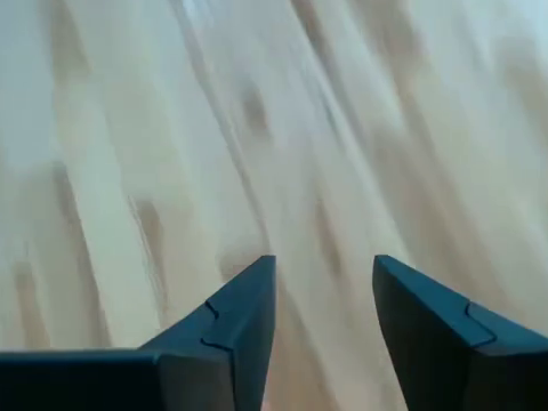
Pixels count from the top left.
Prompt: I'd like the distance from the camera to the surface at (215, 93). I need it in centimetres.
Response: 30.6 cm

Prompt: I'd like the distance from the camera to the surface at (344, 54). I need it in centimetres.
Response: 30.3 cm

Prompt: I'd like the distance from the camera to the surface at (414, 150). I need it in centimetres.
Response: 28.1 cm

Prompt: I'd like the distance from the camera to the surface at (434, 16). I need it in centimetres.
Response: 30.2 cm

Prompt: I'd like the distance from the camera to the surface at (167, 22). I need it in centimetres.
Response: 32.4 cm

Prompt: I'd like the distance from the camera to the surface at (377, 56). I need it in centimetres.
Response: 30.0 cm

